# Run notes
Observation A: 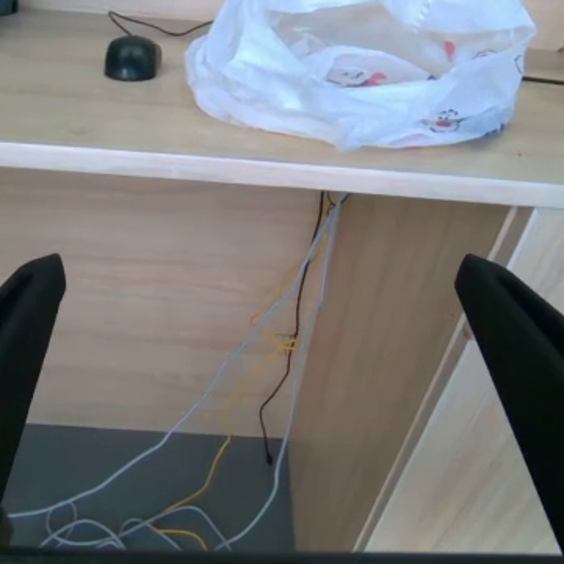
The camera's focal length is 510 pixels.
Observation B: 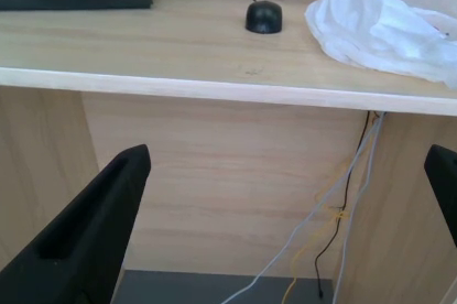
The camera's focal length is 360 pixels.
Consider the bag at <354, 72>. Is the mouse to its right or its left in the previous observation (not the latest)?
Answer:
Left
